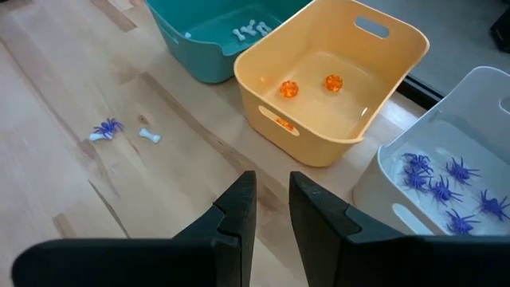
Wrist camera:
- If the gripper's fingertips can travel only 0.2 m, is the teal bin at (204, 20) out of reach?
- Yes.
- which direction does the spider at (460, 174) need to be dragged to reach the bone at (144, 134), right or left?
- Left.
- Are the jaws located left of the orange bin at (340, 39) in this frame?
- Yes.
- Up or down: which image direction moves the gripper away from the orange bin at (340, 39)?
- Down.
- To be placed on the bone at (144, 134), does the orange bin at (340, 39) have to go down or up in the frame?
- Down.
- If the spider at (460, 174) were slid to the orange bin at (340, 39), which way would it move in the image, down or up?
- Up.
